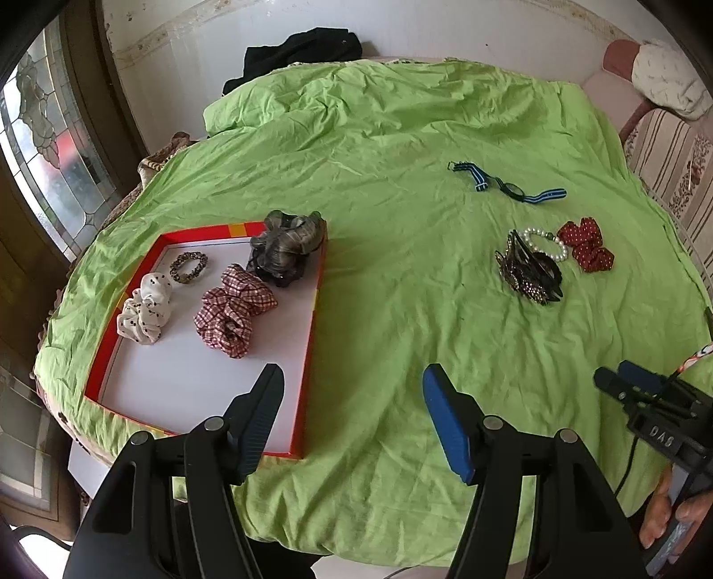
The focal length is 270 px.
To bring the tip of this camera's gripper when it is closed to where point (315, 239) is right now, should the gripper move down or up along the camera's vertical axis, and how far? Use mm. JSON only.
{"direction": "up", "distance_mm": 91}

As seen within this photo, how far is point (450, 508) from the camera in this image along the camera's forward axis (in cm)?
15.6

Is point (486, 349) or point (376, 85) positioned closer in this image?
point (486, 349)

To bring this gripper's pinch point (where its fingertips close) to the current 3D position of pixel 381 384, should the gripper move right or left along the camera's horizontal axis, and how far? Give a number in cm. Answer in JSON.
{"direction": "right", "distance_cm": 2.2}

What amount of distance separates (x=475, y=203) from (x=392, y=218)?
13.7 centimetres

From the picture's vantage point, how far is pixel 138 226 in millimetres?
396

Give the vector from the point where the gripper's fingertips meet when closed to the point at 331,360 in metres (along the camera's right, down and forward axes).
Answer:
(-0.020, 0.021, 0.108)

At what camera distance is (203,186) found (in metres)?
0.46

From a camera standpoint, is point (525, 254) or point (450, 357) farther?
point (525, 254)

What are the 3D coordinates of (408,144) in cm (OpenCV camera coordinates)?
(10.7, -30.2, 47.4)

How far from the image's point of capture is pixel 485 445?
66 mm

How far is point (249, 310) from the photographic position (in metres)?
0.25

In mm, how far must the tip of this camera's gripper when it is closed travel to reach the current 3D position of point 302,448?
108

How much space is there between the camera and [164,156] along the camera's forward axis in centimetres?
59.0

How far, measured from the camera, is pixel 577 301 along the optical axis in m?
0.25

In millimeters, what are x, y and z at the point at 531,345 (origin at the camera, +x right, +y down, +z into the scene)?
(177, 48, 230)

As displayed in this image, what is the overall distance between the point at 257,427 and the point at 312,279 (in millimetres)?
219

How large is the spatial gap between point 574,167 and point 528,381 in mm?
505

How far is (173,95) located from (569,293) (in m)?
1.34

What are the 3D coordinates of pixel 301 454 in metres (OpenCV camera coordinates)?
(-0.041, 0.120, 0.182)

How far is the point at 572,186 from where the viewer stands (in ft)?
1.30

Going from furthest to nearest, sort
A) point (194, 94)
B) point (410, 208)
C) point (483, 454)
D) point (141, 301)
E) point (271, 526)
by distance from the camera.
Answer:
point (194, 94)
point (410, 208)
point (141, 301)
point (271, 526)
point (483, 454)

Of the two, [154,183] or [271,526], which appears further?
[154,183]

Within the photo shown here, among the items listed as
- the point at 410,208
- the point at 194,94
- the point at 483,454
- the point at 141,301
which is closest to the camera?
the point at 483,454

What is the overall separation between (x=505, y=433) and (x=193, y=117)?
1.27 metres

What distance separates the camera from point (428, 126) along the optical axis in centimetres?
49.5
